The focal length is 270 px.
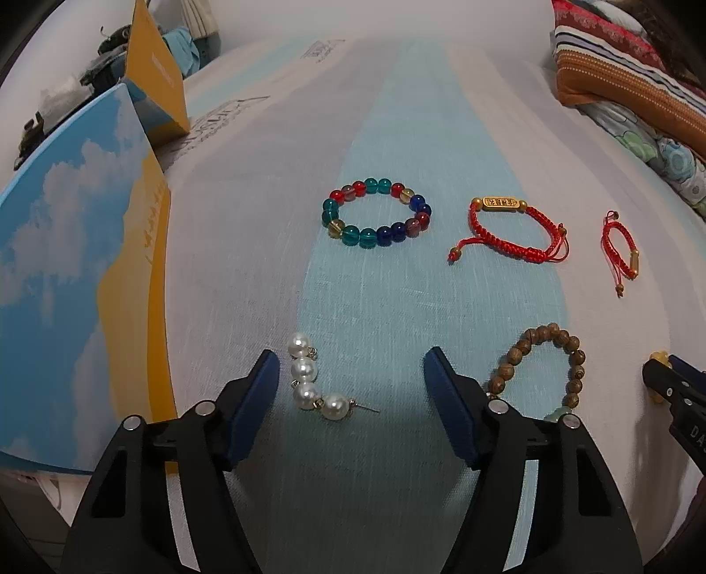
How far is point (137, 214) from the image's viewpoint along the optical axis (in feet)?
0.41

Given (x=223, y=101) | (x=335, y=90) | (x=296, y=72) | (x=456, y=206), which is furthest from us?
(x=296, y=72)

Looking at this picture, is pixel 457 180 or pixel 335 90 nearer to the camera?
pixel 457 180

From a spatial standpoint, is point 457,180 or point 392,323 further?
point 457,180

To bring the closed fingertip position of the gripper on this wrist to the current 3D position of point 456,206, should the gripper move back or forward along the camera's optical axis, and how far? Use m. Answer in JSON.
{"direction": "forward", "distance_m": 0.034}

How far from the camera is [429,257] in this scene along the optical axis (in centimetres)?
14.2

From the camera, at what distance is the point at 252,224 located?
0.16 meters

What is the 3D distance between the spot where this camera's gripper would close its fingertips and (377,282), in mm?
41

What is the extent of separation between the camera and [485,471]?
5.2 cm

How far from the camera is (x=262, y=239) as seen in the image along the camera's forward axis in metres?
0.16

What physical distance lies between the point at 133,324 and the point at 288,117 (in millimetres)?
289

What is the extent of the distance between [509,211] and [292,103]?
0.32m

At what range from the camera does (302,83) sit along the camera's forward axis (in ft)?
1.27

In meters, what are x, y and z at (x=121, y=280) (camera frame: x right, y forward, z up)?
(-0.110, 0.096, 0.005)

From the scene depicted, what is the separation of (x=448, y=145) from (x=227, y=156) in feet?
0.70

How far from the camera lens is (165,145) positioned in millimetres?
283

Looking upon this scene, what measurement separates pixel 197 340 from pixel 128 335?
3.9cm

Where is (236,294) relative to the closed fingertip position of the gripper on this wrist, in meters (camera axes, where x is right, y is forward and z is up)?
(-0.061, 0.006, 0.033)

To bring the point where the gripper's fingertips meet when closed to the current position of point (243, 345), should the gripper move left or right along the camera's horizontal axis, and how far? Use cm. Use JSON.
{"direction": "left", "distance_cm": 5.1}

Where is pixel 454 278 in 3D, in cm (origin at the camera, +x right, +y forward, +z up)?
(5.4, 13.3, 0.6)

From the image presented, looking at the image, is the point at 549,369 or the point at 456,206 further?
the point at 456,206

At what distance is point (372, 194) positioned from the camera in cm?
17.3

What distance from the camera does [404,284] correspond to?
13.3cm

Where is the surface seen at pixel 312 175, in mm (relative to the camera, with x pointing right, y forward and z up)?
(-28, 190, 87)

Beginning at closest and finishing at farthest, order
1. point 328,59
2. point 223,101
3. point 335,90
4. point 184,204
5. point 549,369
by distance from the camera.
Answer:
point 549,369 → point 184,204 → point 335,90 → point 223,101 → point 328,59

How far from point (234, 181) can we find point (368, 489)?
0.22 metres

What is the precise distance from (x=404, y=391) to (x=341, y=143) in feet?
0.69
